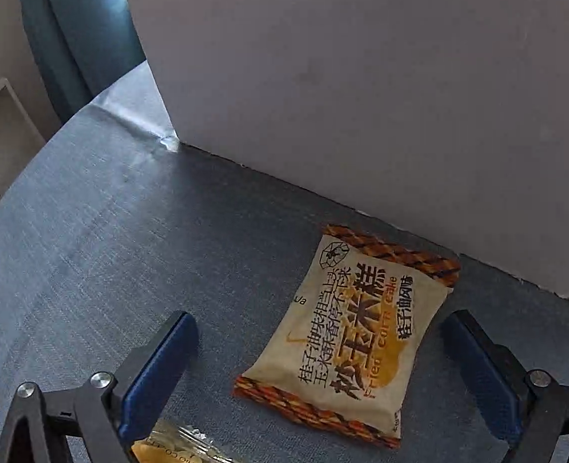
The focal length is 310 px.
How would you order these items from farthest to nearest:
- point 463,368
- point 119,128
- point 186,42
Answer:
1. point 119,128
2. point 186,42
3. point 463,368

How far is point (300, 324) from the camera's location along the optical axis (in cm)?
10.5

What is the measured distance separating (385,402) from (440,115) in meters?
0.09

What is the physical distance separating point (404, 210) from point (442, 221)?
1.7 centimetres

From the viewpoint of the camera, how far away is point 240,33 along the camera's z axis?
95mm

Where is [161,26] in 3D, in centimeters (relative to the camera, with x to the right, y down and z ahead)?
(-5.9, -9.3, 11.1)

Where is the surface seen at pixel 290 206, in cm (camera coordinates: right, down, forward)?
(0.3, -1.2, 15.0)

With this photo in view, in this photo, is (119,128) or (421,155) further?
(119,128)

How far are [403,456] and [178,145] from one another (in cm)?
20.4

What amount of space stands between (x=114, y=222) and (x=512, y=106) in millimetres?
189

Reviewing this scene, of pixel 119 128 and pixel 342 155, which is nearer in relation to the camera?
pixel 342 155

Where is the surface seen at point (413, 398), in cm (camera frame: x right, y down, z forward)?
(4.8, 6.5, 9.9)

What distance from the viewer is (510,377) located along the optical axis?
6.1 centimetres

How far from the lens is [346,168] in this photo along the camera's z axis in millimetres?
127

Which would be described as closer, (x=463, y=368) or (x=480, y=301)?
(x=463, y=368)

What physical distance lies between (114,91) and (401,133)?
0.27 metres

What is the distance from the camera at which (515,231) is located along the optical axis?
0.325 feet

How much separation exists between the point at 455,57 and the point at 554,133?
38 mm

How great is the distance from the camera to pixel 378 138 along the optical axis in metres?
0.10

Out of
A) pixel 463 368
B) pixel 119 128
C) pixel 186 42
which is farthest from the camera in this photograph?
pixel 119 128

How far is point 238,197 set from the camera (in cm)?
15.6

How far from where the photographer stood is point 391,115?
0.09m

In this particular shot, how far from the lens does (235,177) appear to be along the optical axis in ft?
0.54
